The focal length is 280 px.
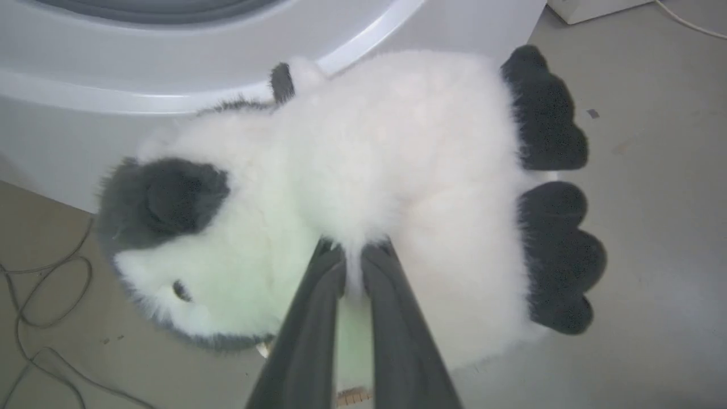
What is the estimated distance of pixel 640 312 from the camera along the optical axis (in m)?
0.376

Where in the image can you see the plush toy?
(369, 159)

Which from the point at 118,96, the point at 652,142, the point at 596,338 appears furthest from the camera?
the point at 652,142

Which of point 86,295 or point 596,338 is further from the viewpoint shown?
point 86,295

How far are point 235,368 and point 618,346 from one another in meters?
0.549

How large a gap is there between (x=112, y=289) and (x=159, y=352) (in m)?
0.156

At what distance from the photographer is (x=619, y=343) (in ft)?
1.195

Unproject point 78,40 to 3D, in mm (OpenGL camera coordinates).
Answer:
(-226, 127, -209)

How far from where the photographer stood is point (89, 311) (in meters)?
0.468

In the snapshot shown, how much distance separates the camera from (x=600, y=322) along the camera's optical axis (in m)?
0.378

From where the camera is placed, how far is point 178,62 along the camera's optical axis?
9.85 inches

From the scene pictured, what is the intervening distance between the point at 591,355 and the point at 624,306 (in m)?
0.090

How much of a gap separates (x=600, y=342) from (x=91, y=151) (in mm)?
679

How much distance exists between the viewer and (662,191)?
439 mm

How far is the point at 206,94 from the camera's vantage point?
0.275 meters

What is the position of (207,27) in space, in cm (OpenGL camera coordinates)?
(-13.1, 14.6, -23.3)

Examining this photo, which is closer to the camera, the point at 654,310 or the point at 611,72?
the point at 654,310

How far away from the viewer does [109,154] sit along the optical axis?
301 millimetres
